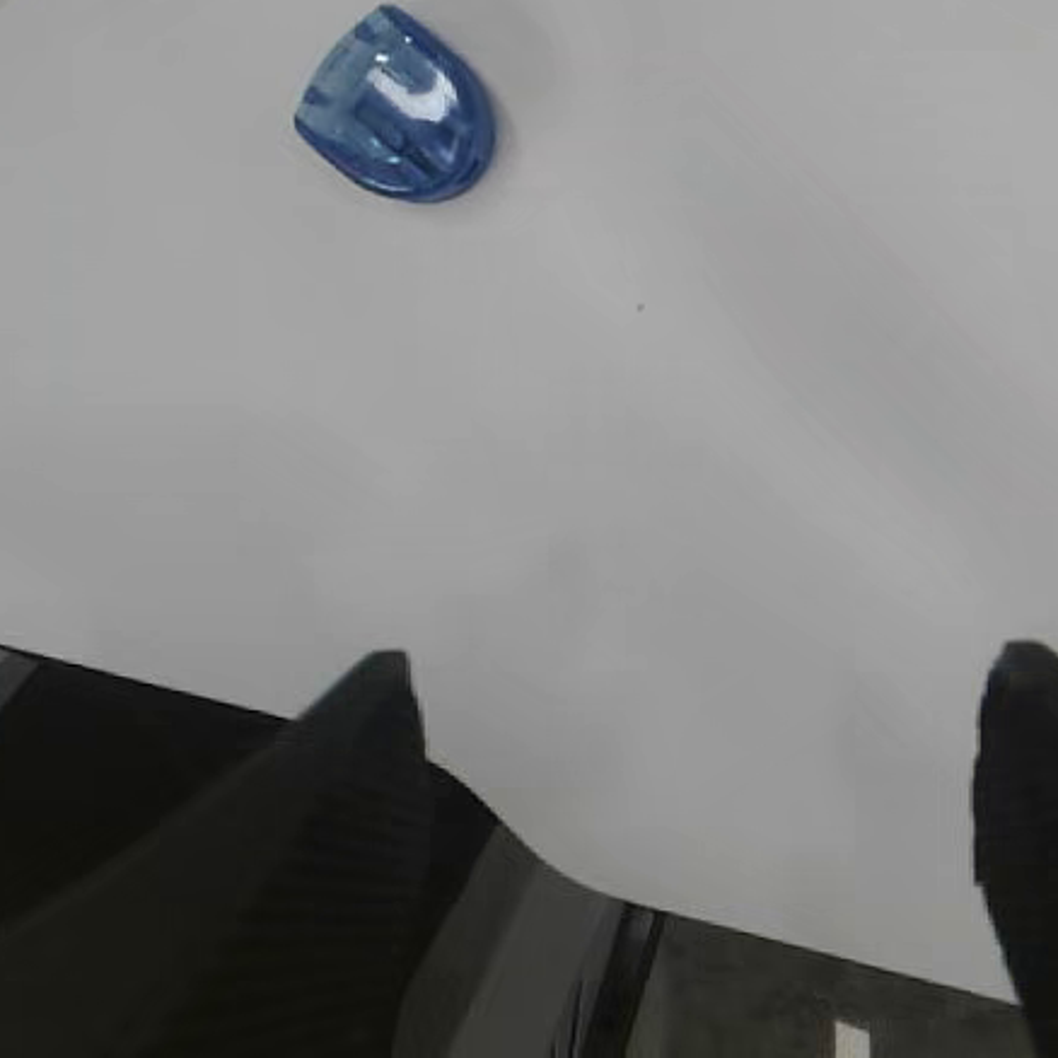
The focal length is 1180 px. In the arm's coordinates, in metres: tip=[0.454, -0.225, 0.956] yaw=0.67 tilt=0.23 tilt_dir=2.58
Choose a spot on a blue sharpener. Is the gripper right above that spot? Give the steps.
Blue sharpener: at (399, 102)
Spot straight below the gripper: (733, 392)
Error right in the picture ≈ -0.073 m
Error up in the picture ≈ 0.066 m
Picture right, in the arm's axes = (cos(yaw), sin(yaw)) = (cos(0.67), sin(0.67)) = (0.784, 0.621)
Picture up, in the arm's axes = (-sin(yaw), cos(yaw)) = (-0.621, 0.784)
Move = error right × picture right + error up × picture up = -0.073 × (0.784, 0.621) + 0.066 × (-0.621, 0.784) = (-0.098, 0.006) m
Goal = tip + move = (0.454, -0.225) + (-0.098, 0.006) = (0.356, -0.219) m
Length of the move = √((-0.098)² + 0.006²) = 0.098 m
Lined up (within 0.02 m)? 0.098 ≥ 0.02, so no
